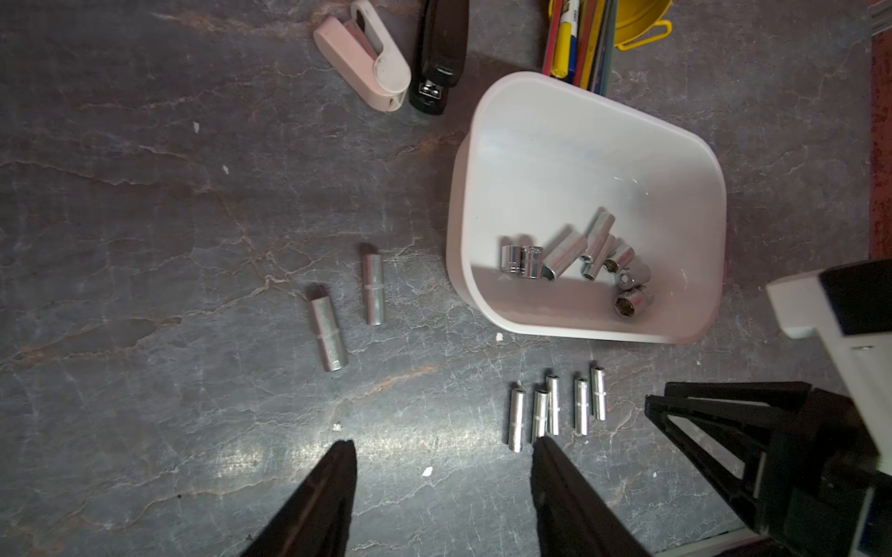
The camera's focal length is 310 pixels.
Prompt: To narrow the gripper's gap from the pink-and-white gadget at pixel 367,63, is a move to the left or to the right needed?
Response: Left.

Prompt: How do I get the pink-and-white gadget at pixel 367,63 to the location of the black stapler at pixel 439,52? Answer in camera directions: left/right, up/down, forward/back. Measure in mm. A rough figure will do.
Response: Right by 50mm, up by 4mm, back by 4mm.

